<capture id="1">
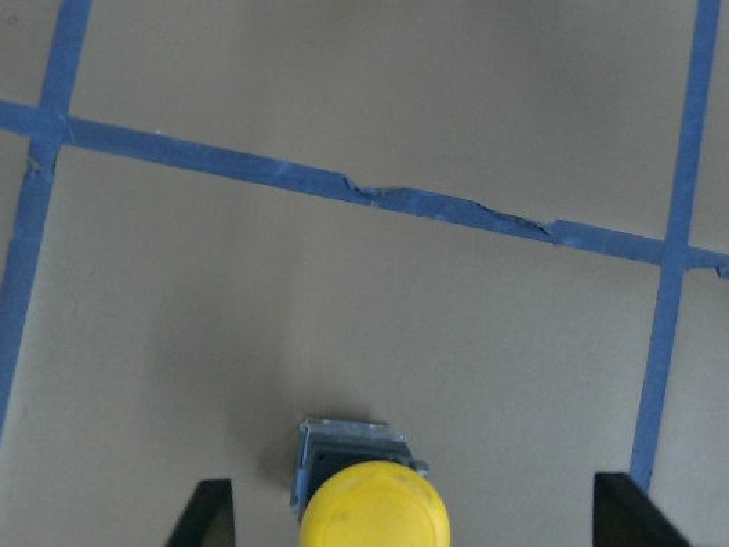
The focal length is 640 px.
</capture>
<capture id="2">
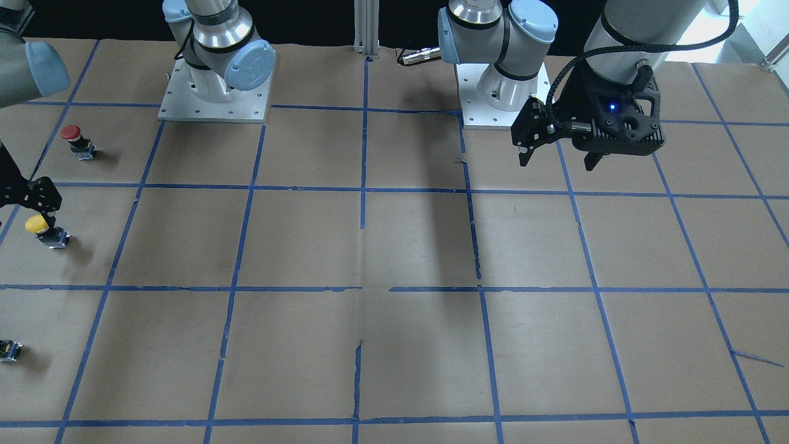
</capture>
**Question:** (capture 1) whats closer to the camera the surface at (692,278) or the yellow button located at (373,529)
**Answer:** the yellow button located at (373,529)

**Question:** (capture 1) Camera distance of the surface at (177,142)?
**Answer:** 22.5 cm

